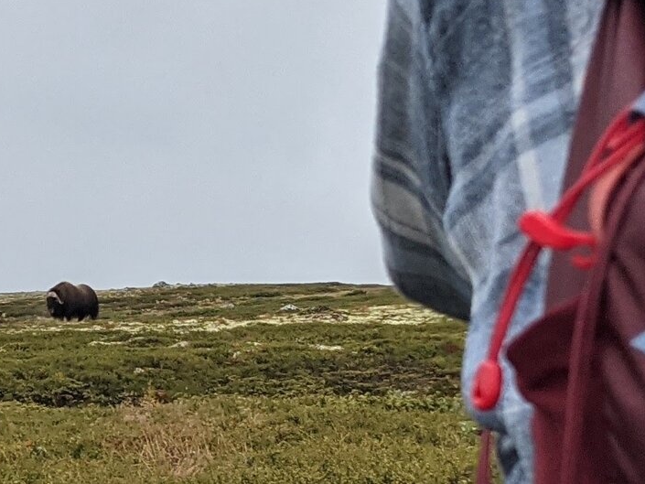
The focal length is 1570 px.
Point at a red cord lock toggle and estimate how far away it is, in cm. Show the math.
Position in the image: (553, 232)
Endpoints: (520, 221), (593, 245)
Size in pixels = √((593 − 520)² + (245 − 221)²) = 77 px
True size ≈ 2.9 cm
Distance = focal length × true size / size in pixels = 1570 × 2.9 / 77 = 59.1 cm
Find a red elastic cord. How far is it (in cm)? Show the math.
Position in the image: (554, 239)
Endpoints: (472, 398), (628, 110)
Size in pixels = √((628 − 472)² + (398 − 110)²) = 328 px
True size ≈ 12.6 cm
Distance = focal length × true size / size in pixels = 1570 × 12.6 / 328 = 60.3 cm
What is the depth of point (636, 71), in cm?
63.3
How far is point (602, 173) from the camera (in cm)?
59.9
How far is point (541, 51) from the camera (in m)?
0.752
